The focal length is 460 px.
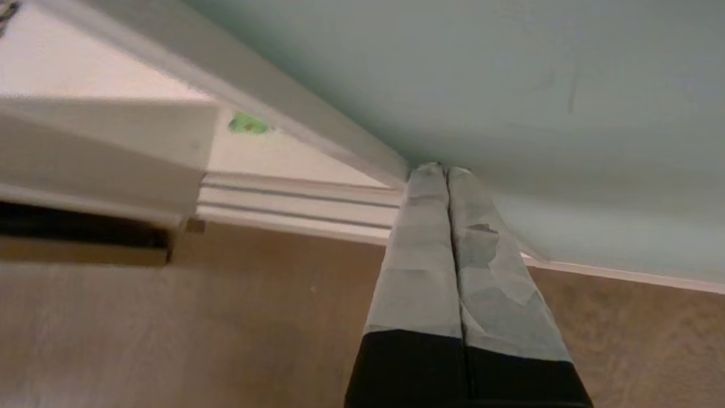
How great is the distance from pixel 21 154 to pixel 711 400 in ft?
3.817

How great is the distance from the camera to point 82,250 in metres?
0.971

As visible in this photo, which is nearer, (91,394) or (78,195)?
(78,195)

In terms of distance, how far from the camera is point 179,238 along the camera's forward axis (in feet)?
3.862

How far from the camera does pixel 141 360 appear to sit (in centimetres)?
116.7

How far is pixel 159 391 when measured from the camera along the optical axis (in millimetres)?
1129

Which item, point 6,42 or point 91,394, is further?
point 91,394

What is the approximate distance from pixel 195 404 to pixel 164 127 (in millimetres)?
625

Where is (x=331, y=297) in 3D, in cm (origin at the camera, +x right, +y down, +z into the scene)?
(-6.3, 19.7, 98.2)

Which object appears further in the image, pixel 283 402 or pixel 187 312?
pixel 187 312

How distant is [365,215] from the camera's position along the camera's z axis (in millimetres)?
903

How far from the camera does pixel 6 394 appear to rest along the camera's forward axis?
135.2 cm

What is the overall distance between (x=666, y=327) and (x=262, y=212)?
2.622 ft

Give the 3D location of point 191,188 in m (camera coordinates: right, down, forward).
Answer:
(-0.375, -0.034, 1.051)

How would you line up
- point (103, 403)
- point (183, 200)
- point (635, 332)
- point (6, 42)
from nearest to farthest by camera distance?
point (6, 42) → point (635, 332) → point (183, 200) → point (103, 403)

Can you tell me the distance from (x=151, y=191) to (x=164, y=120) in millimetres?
144

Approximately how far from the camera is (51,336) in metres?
1.311

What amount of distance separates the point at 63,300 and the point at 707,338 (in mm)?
1506

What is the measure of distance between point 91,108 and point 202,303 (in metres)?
0.506

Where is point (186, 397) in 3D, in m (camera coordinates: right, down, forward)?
(-0.402, 0.447, 1.094)

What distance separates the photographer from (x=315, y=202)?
3.123ft

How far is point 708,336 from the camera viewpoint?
0.713 metres

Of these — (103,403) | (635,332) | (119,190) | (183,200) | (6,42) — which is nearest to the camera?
(6,42)
